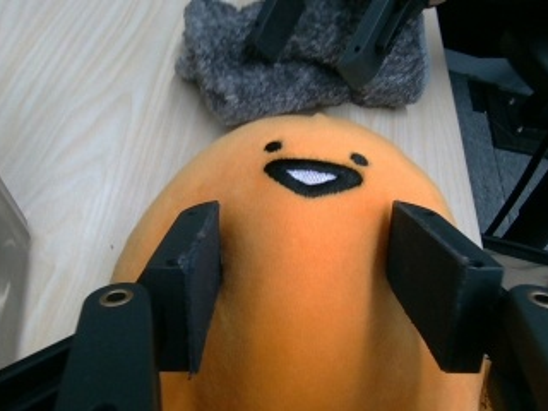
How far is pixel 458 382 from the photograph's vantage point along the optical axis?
85mm

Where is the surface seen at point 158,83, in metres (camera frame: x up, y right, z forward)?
(0.087, -0.082, 0.263)

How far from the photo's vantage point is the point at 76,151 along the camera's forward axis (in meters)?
0.223

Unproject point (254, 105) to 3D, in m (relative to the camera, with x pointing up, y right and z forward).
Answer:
(0.058, -0.011, 0.216)

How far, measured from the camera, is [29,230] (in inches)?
7.61

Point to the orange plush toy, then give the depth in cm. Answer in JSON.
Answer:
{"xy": [312, 257], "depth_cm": 8.2}

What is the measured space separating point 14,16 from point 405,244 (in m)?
0.345

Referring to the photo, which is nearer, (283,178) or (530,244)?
(283,178)

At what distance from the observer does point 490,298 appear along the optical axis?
64mm

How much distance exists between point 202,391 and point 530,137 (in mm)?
1470

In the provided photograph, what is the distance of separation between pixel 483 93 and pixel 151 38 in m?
1.394

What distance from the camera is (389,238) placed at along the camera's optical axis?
90 mm

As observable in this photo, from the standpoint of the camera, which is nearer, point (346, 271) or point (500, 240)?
point (346, 271)

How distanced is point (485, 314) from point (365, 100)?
218 millimetres

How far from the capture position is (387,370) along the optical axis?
80mm

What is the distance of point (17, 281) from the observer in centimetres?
17.8

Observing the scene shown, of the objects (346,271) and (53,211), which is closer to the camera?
(346,271)

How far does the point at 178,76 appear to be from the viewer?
26.9 centimetres
